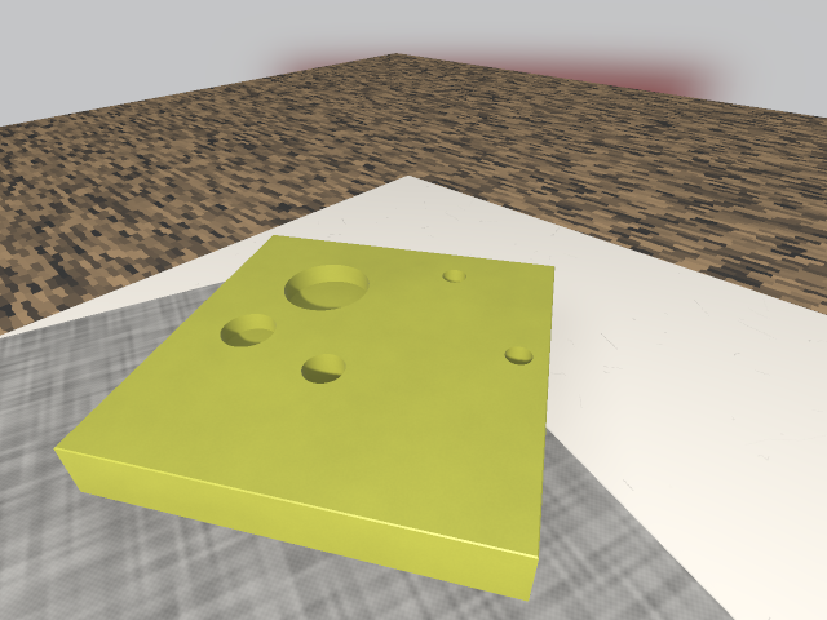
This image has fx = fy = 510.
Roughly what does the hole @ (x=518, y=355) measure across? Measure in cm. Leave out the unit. 1.3
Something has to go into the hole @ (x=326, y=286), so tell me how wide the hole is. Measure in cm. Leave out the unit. 4.7
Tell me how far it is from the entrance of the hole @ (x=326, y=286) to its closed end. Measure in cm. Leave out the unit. 1.2
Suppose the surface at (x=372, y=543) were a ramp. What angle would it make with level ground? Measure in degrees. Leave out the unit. 90
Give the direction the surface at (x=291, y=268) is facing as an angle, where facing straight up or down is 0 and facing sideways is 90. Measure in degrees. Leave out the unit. 1
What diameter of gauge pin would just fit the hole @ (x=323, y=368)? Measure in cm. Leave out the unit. 2.0
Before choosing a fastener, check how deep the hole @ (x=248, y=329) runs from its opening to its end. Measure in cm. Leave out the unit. 1.0
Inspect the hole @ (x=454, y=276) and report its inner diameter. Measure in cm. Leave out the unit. 1.4
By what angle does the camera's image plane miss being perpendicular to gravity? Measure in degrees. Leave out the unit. 55
